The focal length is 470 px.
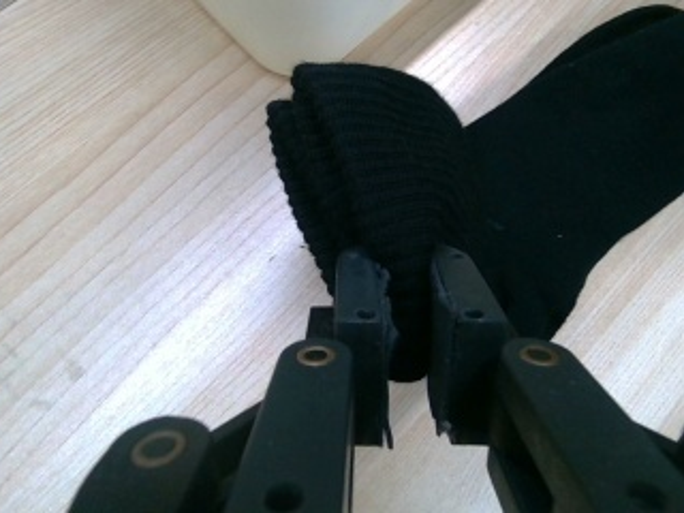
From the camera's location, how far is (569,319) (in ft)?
0.650

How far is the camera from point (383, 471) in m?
0.182

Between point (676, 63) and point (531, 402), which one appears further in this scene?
point (676, 63)

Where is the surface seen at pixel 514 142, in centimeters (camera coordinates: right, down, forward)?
(7.5, -5.0, 20.0)

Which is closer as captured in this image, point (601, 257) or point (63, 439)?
point (63, 439)

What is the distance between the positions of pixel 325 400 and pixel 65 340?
6.27 inches

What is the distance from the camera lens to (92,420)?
0.582 feet

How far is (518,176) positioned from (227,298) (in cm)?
13.2

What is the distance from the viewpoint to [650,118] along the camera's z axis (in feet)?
0.644

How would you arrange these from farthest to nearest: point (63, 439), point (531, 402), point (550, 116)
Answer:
1. point (550, 116)
2. point (63, 439)
3. point (531, 402)

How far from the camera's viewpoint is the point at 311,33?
0.655ft

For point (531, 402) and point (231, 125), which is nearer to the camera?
point (531, 402)

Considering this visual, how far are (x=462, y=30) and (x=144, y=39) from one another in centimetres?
14.5

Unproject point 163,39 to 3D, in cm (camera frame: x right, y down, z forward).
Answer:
(-7.9, -9.6, 20.5)

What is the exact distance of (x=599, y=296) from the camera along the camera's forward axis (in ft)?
0.659

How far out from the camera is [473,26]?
220 mm

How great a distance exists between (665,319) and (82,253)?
250 millimetres

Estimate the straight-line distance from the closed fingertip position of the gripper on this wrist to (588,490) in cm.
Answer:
7.0

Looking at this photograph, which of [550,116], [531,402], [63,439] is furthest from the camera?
[550,116]

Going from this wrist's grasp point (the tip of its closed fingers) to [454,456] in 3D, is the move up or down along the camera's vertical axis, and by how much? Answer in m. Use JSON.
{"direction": "down", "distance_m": 0.073}

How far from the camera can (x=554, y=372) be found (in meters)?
0.067

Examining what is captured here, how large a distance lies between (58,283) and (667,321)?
25.7 cm

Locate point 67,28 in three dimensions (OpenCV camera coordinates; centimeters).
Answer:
(-11.9, -9.9, 20.2)

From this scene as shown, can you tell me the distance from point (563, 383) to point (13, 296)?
7.80 inches

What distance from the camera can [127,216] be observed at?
19.1 cm

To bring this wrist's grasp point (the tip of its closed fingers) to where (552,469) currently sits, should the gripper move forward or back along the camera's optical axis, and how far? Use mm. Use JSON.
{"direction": "back", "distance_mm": 59}

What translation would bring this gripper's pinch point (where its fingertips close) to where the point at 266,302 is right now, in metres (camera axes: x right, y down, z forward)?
(-0.043, 0.011, 0.077)
